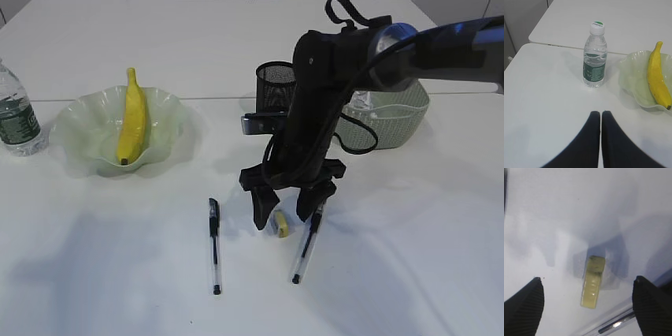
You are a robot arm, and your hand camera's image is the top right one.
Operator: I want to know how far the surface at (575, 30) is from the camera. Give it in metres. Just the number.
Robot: 0.673
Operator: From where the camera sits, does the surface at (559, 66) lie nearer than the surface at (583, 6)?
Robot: yes
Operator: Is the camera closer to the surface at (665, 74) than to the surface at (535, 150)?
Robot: no
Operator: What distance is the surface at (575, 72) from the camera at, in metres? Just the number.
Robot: 0.512
